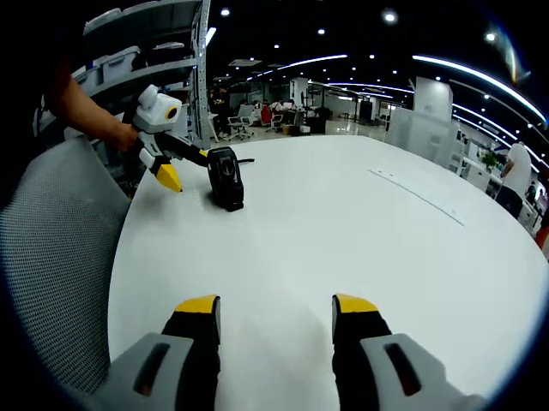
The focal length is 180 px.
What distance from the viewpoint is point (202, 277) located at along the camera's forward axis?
0.560 feet

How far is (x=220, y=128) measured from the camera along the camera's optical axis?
414.1 centimetres

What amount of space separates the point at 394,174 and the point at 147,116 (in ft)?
1.929

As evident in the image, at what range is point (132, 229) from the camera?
22.8 centimetres

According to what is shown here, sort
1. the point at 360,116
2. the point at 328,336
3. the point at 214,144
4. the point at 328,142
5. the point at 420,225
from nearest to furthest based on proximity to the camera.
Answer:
the point at 328,336 < the point at 420,225 < the point at 328,142 < the point at 214,144 < the point at 360,116

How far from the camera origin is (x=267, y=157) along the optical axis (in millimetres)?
506

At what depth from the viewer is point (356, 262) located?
189mm

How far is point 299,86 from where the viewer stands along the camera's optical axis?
4.953 m

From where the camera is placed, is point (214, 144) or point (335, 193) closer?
point (335, 193)

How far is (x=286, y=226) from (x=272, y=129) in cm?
508.9

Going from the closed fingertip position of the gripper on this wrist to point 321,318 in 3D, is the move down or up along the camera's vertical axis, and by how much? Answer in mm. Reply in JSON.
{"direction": "down", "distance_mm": 33}

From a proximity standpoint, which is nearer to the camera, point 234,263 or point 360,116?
point 234,263

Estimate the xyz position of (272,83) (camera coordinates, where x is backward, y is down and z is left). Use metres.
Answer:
(-5.091, -4.387, 0.208)

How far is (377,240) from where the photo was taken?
21.8 centimetres

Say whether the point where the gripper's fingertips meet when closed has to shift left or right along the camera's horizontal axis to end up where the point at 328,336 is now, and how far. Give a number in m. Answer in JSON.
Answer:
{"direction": "right", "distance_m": 0.038}

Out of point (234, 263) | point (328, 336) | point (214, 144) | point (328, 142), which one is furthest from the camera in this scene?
point (214, 144)

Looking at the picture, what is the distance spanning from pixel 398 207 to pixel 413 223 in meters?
0.050

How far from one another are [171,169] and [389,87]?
6889 mm

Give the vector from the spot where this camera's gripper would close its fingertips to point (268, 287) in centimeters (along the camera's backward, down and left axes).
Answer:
(-4.0, 1.2, 1.4)

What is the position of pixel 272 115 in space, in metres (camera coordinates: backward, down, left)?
(-4.614, -2.722, 0.172)

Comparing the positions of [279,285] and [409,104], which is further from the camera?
[409,104]

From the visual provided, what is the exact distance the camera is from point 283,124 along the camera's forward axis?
460.9 cm

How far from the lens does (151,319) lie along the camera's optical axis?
119 mm

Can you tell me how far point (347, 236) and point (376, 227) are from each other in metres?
0.056

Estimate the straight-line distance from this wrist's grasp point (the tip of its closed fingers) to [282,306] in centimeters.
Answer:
3.3

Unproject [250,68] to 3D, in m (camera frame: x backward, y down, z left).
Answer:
(-4.557, -4.695, 0.933)

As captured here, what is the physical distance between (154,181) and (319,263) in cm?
43.7
